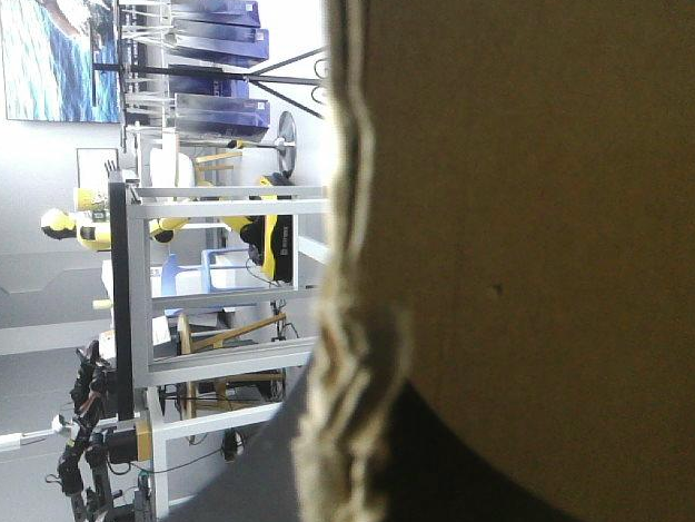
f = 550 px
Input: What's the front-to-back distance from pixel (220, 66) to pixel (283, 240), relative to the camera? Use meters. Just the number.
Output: 1.18
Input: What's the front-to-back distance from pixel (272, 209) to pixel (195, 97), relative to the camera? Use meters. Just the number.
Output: 0.43
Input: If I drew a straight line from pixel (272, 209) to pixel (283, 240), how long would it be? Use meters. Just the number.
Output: 1.59
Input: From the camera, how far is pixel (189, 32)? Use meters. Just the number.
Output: 2.25
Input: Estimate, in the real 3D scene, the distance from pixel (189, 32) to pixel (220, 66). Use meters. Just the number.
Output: 0.22
